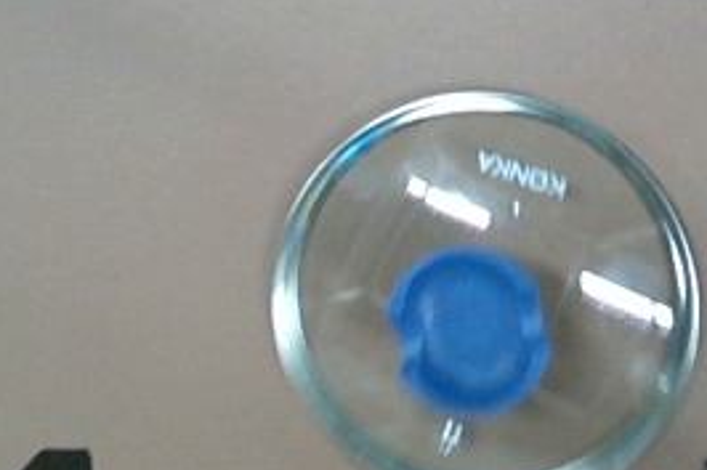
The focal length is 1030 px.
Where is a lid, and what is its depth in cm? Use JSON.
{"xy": [487, 288], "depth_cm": 37.2}
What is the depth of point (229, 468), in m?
0.444
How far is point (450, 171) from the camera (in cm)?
42.0
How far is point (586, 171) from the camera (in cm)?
41.3
